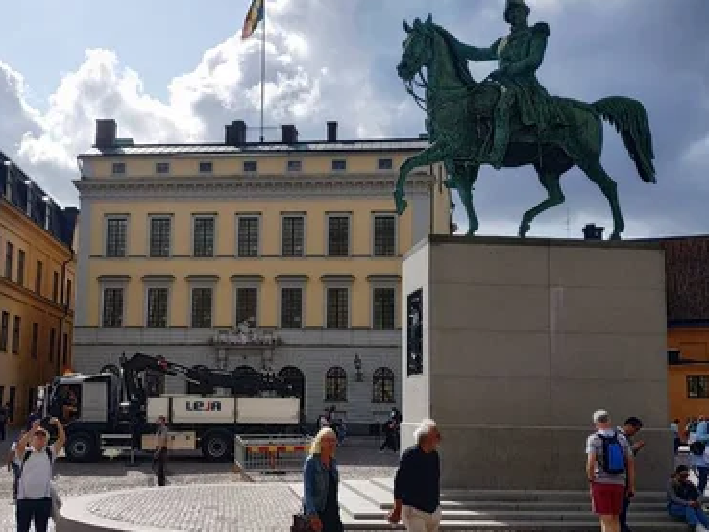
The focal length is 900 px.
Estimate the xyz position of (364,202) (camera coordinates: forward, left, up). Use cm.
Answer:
(4807, -48, 336)

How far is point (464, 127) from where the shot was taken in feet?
47.3

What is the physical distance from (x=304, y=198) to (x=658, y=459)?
3627 cm

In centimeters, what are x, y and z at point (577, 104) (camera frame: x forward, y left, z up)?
(1456, -351, 254)

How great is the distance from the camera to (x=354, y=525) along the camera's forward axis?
37.5ft

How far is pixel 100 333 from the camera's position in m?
47.4

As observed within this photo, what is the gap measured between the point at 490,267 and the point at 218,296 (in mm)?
35248

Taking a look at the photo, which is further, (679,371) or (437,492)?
(679,371)

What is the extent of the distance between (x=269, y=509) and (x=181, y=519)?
1.69 m

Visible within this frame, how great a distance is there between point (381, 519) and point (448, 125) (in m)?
6.24

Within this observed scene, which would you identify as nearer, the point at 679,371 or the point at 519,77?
the point at 519,77

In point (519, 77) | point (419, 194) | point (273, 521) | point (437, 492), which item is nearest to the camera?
point (437, 492)

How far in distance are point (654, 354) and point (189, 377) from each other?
66.3ft

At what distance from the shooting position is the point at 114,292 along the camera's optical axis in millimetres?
47817

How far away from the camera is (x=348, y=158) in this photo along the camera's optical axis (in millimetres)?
48317

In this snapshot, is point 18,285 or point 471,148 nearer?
point 471,148

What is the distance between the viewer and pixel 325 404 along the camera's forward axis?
152 feet

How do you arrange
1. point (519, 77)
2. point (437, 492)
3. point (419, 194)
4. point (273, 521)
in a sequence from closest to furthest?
point (437, 492) → point (273, 521) → point (519, 77) → point (419, 194)

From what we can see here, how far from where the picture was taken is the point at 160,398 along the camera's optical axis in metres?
29.4

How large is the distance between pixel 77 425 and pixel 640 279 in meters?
20.4

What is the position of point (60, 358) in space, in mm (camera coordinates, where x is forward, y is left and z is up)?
(57447, 19281, -6035)

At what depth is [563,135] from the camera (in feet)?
47.5

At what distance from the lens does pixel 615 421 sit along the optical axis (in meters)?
13.5
